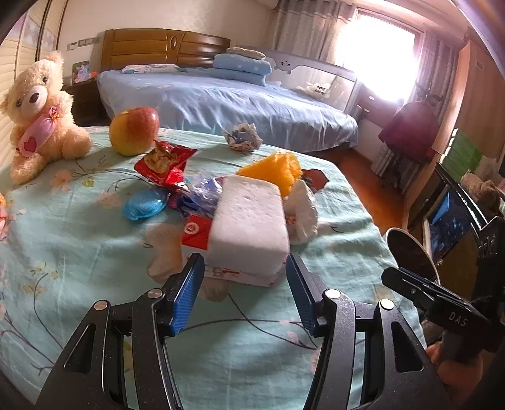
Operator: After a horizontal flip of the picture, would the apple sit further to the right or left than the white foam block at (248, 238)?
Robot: right
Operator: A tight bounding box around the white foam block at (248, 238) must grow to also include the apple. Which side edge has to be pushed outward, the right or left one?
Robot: left
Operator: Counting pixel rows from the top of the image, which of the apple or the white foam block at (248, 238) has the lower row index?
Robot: the apple
